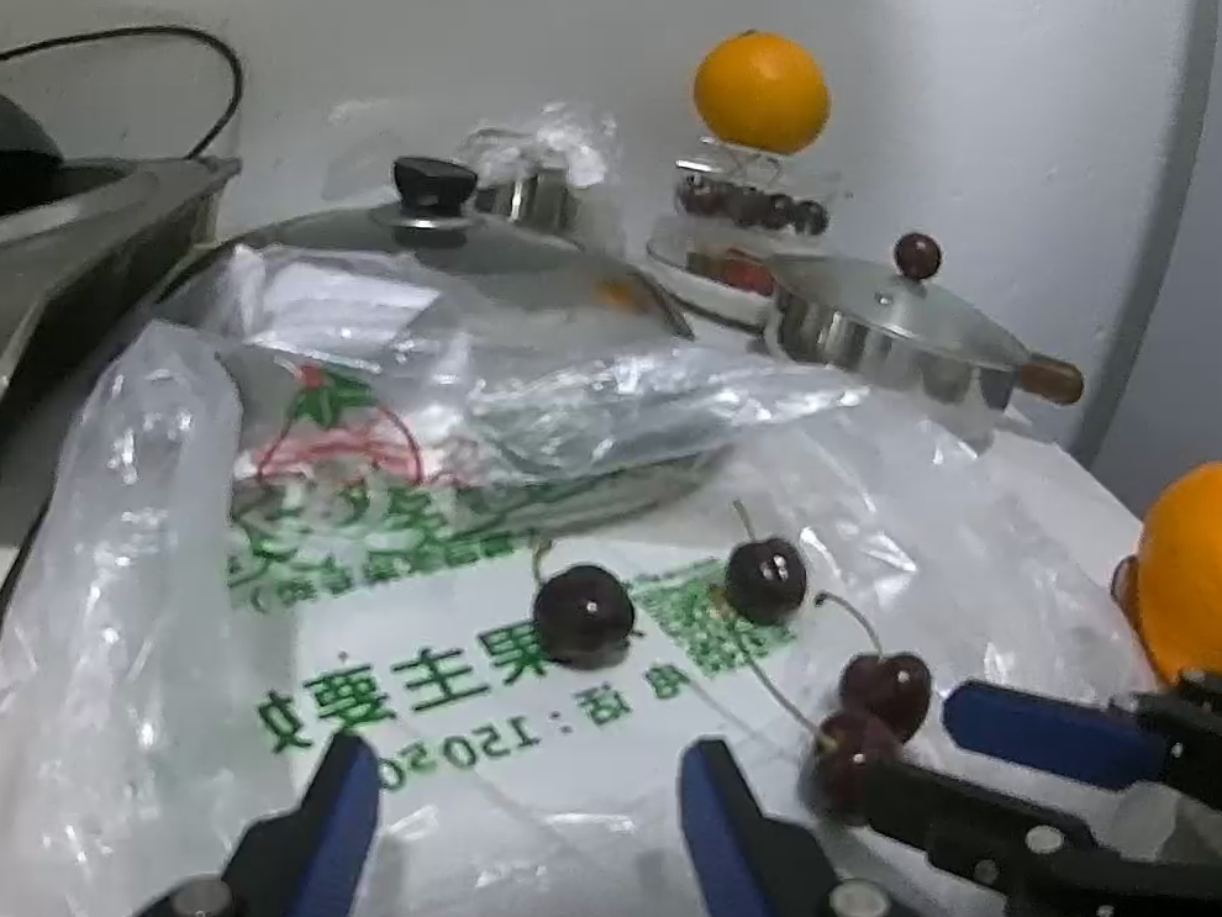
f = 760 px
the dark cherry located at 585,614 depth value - 20.4 cm
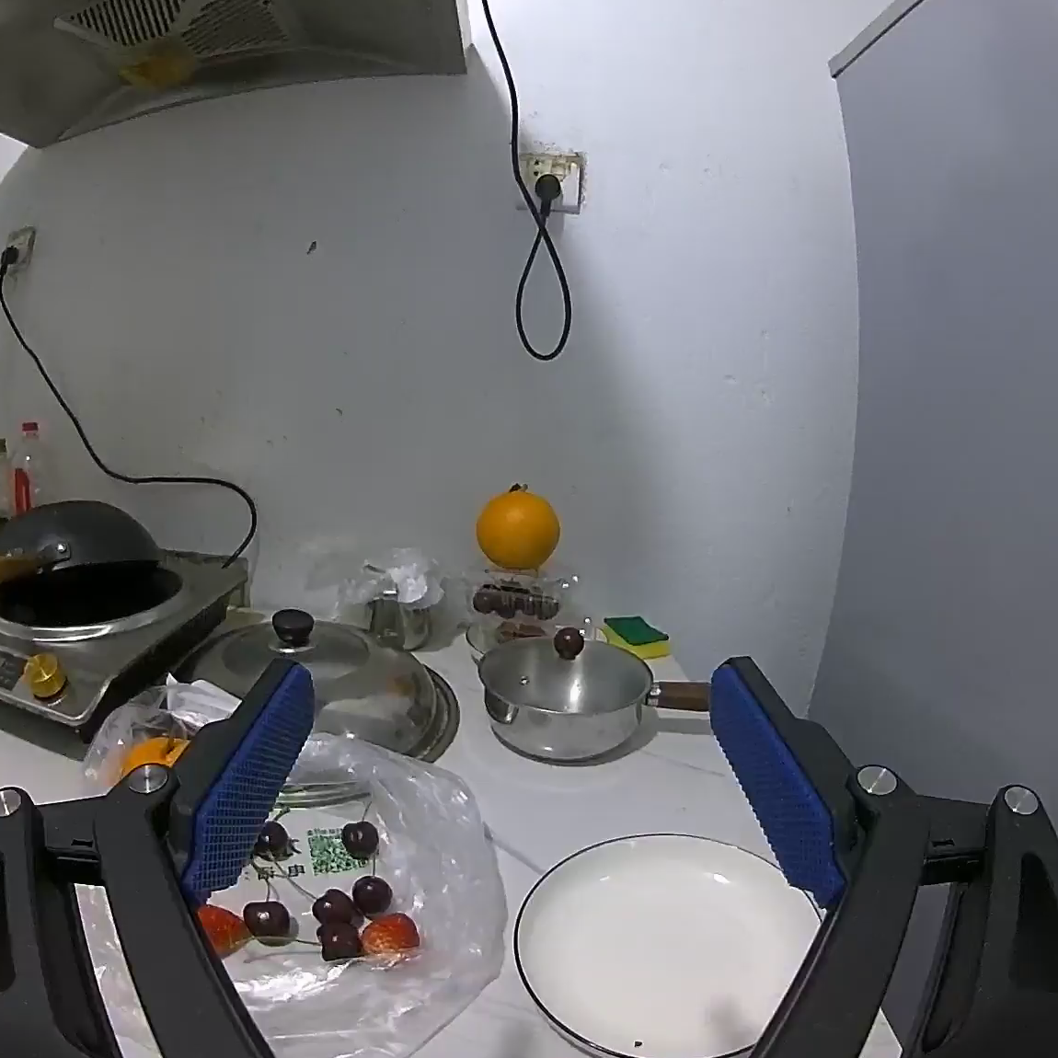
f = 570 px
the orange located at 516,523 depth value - 62.2 cm
